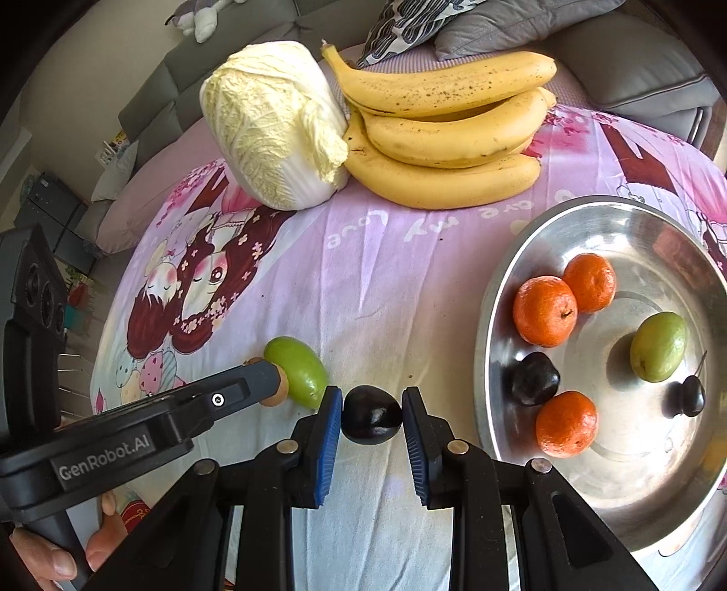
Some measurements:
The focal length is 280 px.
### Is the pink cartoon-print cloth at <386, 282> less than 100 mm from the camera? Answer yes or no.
no

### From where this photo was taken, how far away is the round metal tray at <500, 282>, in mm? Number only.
139

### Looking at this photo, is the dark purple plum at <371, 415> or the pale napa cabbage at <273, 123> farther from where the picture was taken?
pale napa cabbage

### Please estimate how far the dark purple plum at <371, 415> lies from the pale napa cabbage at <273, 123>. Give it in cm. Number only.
18.6

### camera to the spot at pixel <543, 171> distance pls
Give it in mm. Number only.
185

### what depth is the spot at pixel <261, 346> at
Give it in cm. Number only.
21.6

